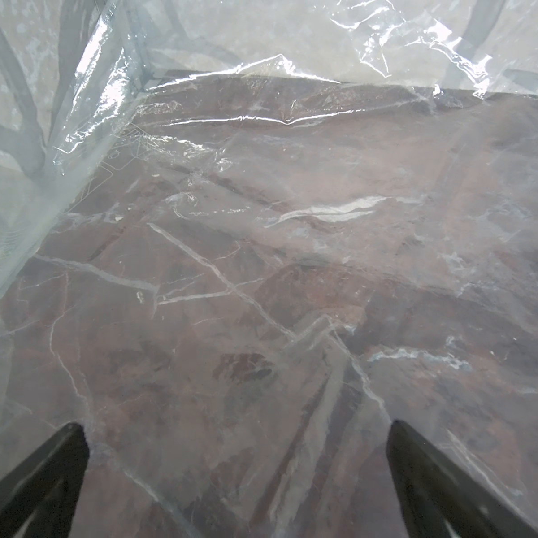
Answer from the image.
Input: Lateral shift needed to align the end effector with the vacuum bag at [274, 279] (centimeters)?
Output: Best guess: 2.5 cm to the right.
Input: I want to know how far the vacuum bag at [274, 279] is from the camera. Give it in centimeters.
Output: The depth is 20.4 cm.
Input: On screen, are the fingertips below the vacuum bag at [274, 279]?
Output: Yes.
